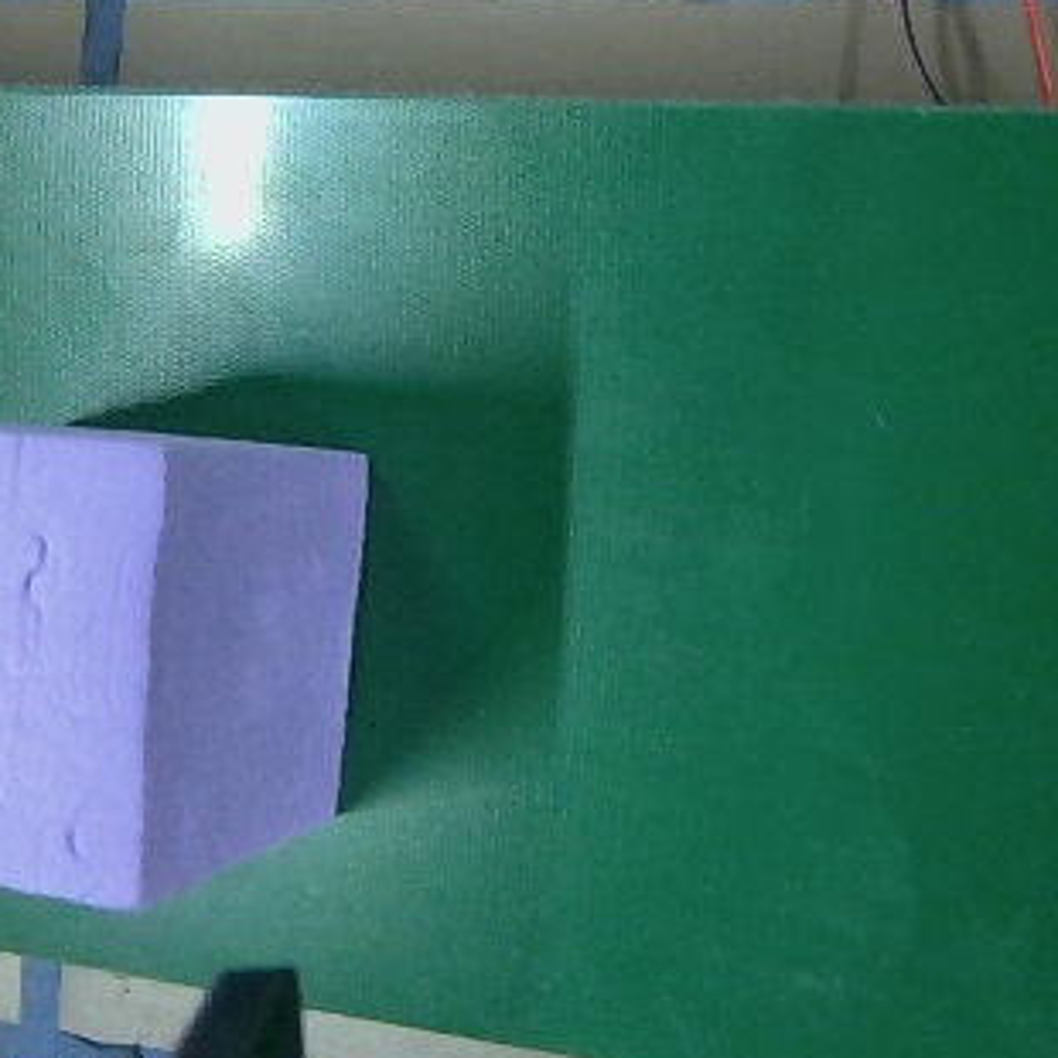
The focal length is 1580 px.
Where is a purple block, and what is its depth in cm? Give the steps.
Location: (59, 646)
Opposite edges: (40, 893), (80, 430)
Span in the image = √((80 - 40)² + (893 - 430)²) = 465 px
Actual span ≈ 6.1 cm
Depth = focal length · actual span / span in the image = 1580 · 6.1 / 465 = 20.7 cm
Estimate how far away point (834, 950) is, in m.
0.24
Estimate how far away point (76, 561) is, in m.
0.21
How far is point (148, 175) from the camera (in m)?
0.27
